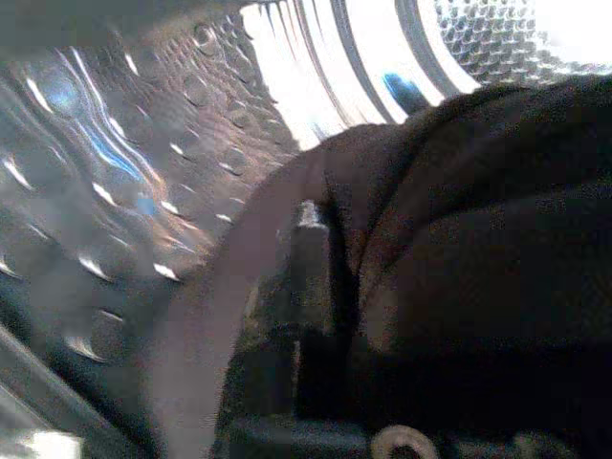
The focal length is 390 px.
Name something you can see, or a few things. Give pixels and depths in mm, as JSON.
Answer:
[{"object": "drum wall", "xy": [144, 143], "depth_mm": 303}]

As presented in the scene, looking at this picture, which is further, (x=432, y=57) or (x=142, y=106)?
(x=432, y=57)

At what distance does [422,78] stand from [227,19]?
220 millimetres

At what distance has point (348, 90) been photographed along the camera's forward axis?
440 millimetres

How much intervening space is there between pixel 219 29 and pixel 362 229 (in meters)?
0.371

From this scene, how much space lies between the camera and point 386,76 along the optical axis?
0.431 metres

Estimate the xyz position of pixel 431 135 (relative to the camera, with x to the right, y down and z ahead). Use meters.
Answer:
(0.025, -0.018, 0.075)

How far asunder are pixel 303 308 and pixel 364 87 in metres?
0.418

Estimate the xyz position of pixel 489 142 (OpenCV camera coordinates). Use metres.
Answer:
(0.032, -0.014, 0.066)

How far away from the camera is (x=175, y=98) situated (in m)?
0.332

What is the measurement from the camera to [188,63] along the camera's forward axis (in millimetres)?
345

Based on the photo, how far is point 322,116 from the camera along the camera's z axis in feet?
1.460

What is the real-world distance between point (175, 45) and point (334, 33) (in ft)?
0.580

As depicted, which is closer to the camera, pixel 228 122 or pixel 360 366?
pixel 360 366

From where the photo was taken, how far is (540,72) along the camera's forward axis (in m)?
0.403

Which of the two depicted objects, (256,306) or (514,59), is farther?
(514,59)

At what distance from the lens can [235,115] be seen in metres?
0.395

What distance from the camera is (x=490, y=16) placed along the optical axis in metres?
0.396
